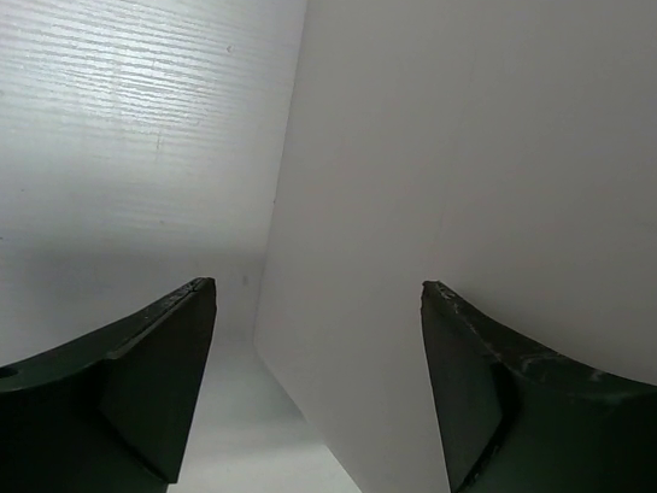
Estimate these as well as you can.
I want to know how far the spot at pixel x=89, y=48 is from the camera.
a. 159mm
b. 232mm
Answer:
b.
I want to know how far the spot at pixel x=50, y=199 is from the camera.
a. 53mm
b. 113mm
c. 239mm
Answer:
c.
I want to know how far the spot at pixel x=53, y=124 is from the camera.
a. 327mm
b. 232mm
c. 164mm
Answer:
b.
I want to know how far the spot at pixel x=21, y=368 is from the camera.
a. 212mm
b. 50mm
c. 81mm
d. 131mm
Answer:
c.
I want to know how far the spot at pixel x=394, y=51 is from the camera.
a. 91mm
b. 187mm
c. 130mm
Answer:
b.
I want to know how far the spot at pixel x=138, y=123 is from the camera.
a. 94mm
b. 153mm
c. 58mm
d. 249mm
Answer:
d.
